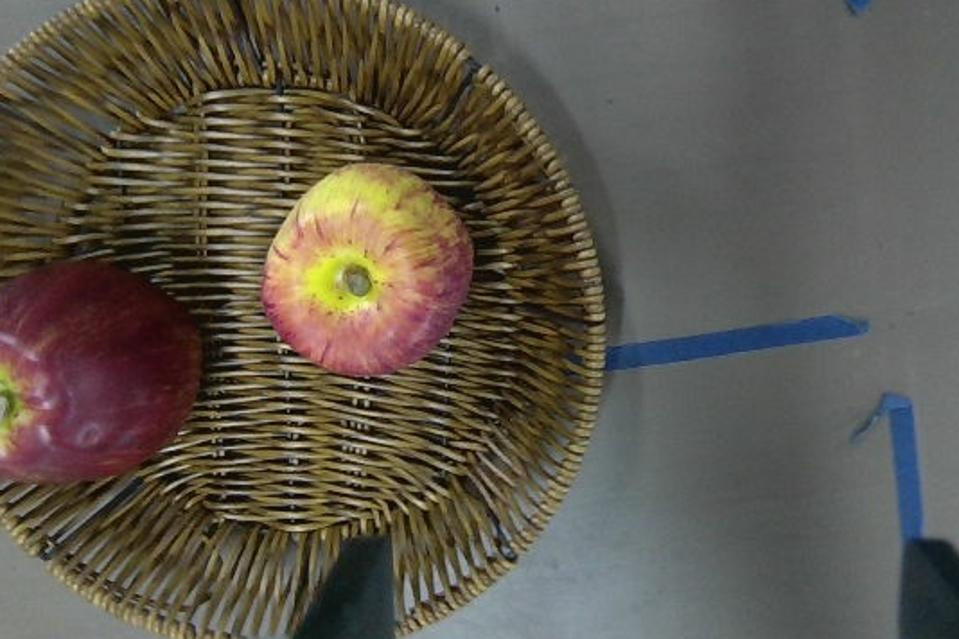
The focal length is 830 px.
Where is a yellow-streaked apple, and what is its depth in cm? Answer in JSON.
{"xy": [369, 262], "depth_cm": 26.2}
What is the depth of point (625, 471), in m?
0.345
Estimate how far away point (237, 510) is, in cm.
34.7
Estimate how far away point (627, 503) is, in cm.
34.7
